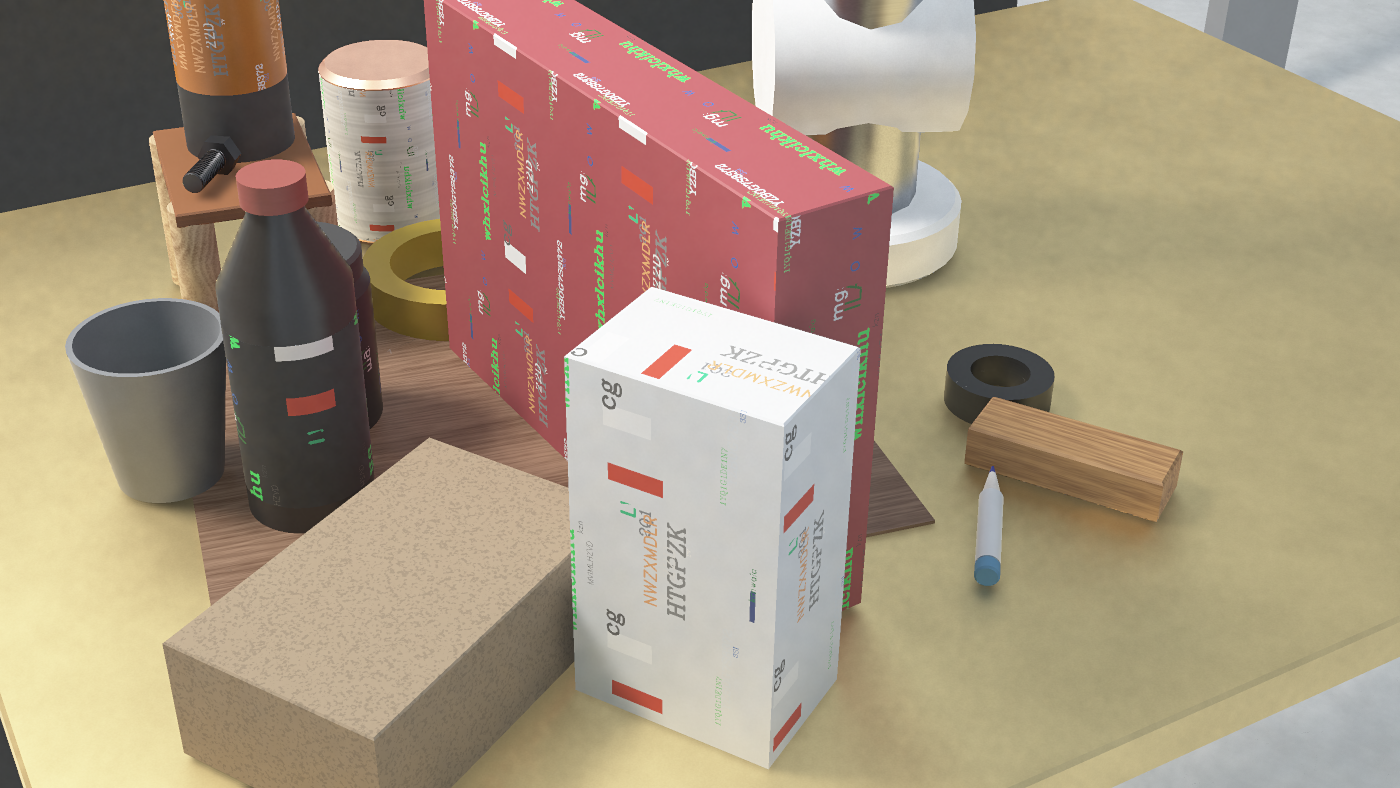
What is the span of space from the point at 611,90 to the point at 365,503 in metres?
0.21

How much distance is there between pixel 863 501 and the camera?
2.496ft

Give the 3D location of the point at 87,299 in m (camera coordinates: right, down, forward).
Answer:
(-0.360, -0.056, 1.026)

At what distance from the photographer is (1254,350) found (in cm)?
99.3

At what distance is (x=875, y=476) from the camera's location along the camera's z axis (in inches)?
34.62

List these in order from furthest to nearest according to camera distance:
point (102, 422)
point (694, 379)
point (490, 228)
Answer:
point (490, 228)
point (102, 422)
point (694, 379)

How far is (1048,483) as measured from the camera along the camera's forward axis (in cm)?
87.2

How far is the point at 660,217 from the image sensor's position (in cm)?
73.1

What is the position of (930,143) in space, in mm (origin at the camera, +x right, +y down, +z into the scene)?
(162, -176, 1229)

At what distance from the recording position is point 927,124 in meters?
1.02

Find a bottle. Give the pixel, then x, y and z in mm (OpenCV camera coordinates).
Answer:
[292, 355], at (-182, -17, 781)

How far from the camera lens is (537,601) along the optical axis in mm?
712

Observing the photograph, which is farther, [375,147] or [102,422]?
[375,147]

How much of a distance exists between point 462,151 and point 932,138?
0.46 metres

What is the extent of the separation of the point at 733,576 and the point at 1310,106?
81.7cm

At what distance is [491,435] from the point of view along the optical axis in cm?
90.6

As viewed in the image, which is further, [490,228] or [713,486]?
[490,228]

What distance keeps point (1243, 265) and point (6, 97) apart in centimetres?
84.0

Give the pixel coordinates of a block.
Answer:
[1074, 458]
